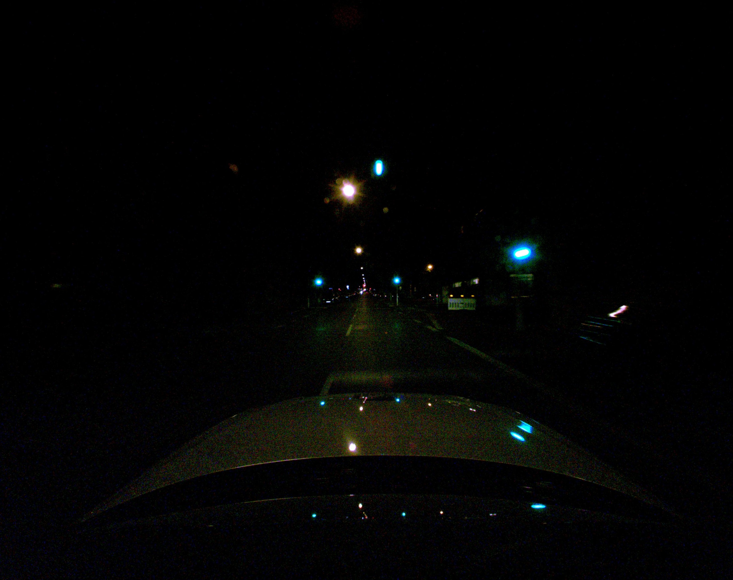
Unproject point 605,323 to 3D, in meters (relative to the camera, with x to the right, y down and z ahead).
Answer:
(2.67, 0.40, 3.13)

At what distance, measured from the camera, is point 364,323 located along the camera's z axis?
44.7 ft

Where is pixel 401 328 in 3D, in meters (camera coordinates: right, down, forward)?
(1.28, 1.67, 11.68)

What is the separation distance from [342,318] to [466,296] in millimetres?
15433

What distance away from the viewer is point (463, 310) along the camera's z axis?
20893mm

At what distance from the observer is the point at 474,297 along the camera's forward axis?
25.1 meters

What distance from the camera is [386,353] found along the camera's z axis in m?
6.78

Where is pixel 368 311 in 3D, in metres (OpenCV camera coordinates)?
(-0.29, 1.84, 21.78)

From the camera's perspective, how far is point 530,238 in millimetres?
9384

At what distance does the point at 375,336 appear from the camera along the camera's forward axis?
9.41 meters

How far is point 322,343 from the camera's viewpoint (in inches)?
327

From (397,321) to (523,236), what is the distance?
23.6 feet

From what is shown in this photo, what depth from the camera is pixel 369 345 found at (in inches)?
307

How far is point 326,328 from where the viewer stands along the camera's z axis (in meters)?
12.2

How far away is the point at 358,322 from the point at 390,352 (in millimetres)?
7222
